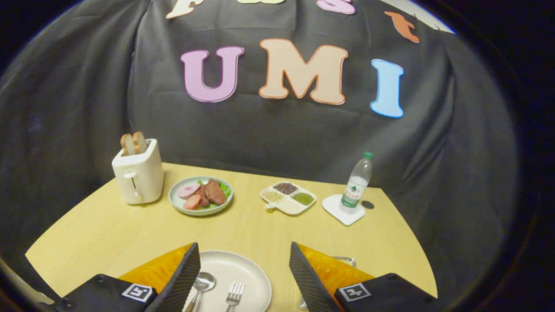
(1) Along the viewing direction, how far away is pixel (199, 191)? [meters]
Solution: 0.537 m.
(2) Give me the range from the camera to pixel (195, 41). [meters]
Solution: 0.651 m.
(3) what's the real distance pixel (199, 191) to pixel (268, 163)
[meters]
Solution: 0.360 m.
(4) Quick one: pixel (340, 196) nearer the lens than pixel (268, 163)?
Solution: Yes.
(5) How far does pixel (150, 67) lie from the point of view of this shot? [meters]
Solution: 0.702 m.
